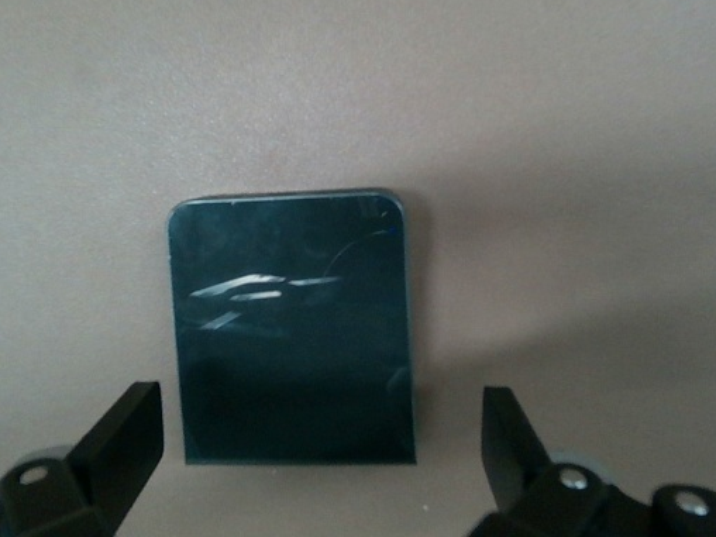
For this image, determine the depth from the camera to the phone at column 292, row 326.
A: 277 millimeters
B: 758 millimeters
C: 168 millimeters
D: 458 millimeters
C
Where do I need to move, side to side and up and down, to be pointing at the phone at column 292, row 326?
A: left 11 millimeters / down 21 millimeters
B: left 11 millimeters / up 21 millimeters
B
